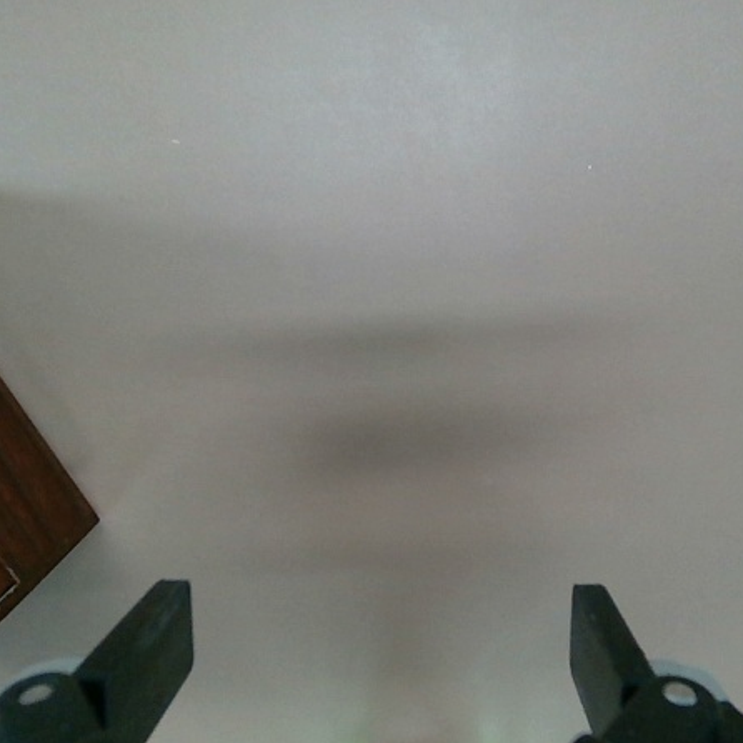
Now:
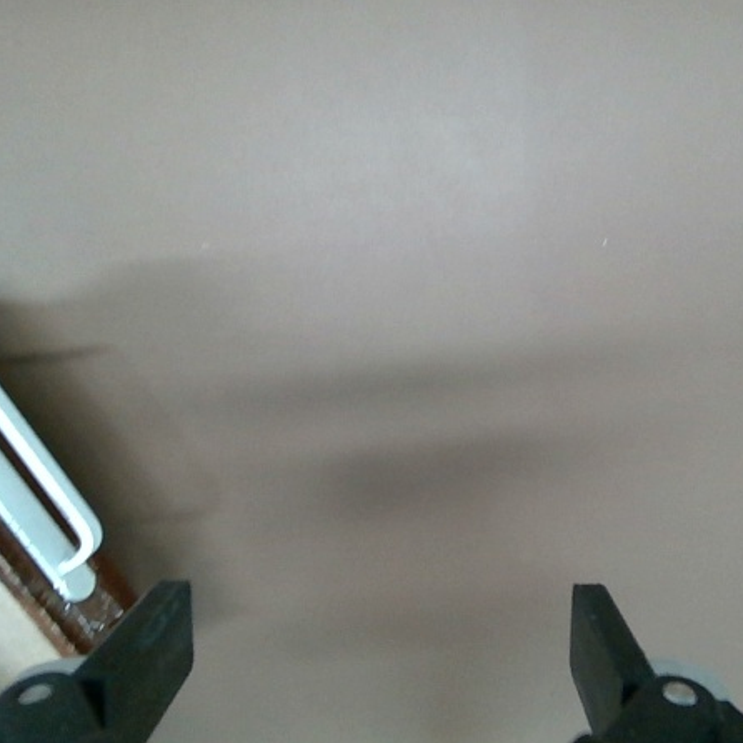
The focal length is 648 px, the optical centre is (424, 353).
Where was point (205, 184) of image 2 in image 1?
[177, 75]
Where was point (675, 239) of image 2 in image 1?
[663, 168]
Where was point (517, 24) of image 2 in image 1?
out of view
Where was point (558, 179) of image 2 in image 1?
[548, 95]
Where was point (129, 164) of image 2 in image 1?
[95, 47]
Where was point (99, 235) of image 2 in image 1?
[62, 124]
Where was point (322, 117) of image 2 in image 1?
[303, 10]
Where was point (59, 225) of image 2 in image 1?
[19, 110]
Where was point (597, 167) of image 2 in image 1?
[589, 86]
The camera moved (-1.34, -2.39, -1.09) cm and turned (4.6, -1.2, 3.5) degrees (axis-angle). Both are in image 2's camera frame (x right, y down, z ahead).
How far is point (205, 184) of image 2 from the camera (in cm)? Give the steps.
Same point in image 1: (177, 75)
Lens distortion: small
Without the rotation = (177, 75) rotated by (-4.6, 1.2, -3.5) degrees = (185, 151)
Disparity in y = 151 − 184 = -33 px
Pixels from centre = 151 − 353 = -202 px
Depth = (focal length × move down − pixels from centre × move ahead) / disparity = (648 × (-2.39) − (-202) × (-1.09)) / (-33) = (-1548.72 − 220.18) / (-33) = -1768.9 / (-33) = 53.6 cm
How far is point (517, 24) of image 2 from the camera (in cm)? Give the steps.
Same point in image 1: out of view, so can't triangulate
Estimated depth ≈ 50.8 cm
